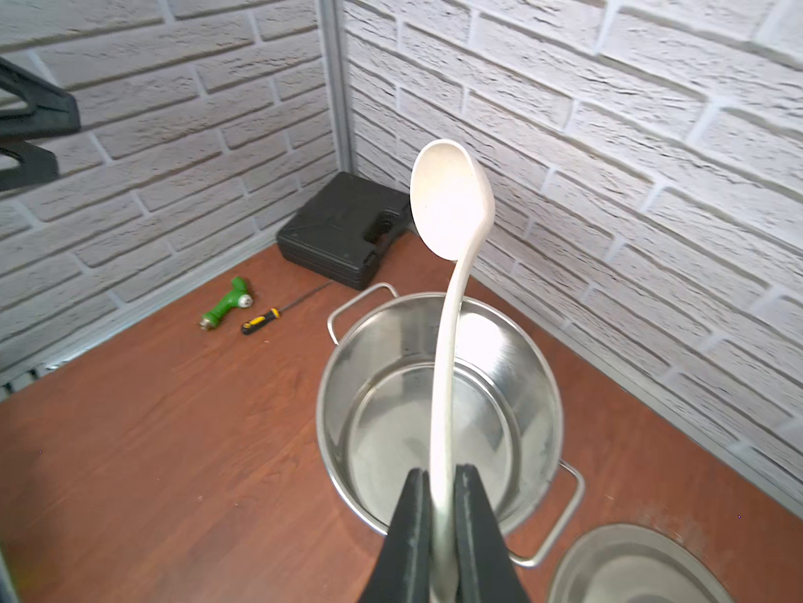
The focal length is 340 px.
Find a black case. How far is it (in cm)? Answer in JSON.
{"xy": [337, 237], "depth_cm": 65.4}
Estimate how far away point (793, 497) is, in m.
0.527
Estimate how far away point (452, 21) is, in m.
0.458
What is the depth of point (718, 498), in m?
0.502
